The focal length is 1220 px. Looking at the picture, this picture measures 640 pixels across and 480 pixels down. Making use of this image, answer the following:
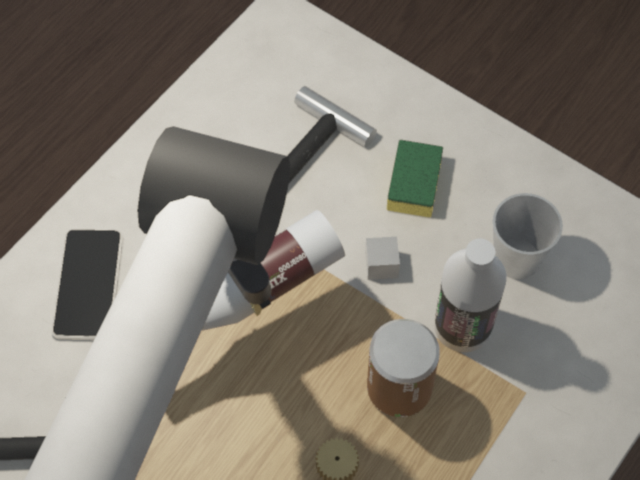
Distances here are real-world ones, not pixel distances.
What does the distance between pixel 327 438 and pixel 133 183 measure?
40.7 centimetres

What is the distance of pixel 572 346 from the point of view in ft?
4.610

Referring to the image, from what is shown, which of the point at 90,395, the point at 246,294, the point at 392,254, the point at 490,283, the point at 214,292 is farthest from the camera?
the point at 392,254

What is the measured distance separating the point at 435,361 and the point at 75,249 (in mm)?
464

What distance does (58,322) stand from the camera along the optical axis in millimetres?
1414

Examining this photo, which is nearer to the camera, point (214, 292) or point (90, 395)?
point (90, 395)

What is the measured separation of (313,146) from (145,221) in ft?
1.649

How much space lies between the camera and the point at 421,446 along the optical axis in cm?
134.9

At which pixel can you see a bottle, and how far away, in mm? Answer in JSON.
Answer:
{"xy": [469, 297], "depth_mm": 1285}

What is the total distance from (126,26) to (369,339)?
52.51 inches

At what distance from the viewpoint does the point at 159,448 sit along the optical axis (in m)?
1.350

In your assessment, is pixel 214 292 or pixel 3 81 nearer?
pixel 214 292

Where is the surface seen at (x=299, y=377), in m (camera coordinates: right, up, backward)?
(-0.023, -0.156, -1.389)

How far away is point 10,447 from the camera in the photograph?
1325 mm

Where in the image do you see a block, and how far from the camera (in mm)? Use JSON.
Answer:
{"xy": [382, 258], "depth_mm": 1419}

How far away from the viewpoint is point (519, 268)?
1.411m

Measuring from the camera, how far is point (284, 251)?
51.32 inches

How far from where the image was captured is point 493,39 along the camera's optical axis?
2511mm

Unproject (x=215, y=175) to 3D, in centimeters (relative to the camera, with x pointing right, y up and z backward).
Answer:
(-8.7, 5.3, -101.3)
